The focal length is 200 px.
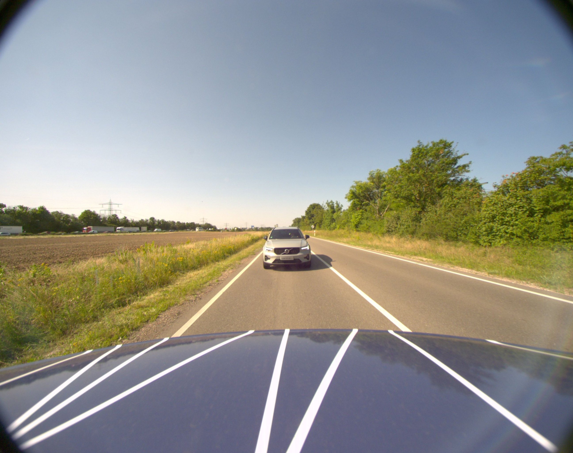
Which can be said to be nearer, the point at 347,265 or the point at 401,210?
the point at 347,265

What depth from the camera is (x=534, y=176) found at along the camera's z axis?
7.85m

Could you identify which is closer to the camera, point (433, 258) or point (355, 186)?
point (433, 258)

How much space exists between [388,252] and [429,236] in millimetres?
2670

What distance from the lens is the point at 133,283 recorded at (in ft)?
18.4

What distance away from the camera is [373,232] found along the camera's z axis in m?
20.9

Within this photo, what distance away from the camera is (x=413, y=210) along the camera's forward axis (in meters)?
15.6

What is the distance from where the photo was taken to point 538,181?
26.0ft

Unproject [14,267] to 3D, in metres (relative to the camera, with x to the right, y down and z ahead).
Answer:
(-11.36, 1.59, 8.37)

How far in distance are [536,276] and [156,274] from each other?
11950mm

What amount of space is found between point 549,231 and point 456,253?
120 inches

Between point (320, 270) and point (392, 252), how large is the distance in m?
7.21

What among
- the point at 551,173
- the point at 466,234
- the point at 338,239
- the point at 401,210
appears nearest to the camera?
the point at 551,173

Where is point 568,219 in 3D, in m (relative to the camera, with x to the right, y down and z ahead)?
(9.36, -0.31, 6.70)

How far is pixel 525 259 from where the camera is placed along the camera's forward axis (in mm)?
7335

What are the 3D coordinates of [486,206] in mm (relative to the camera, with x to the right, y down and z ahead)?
(8938, -980, 9042)

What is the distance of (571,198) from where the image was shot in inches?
271

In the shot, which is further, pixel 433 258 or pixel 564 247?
pixel 433 258

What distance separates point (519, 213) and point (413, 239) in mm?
6466

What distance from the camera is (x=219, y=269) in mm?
8419

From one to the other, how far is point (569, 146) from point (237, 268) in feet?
43.1

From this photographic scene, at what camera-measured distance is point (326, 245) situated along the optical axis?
18410 millimetres

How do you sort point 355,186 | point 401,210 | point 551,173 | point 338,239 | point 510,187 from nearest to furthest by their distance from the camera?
point 551,173 → point 510,187 → point 401,210 → point 338,239 → point 355,186
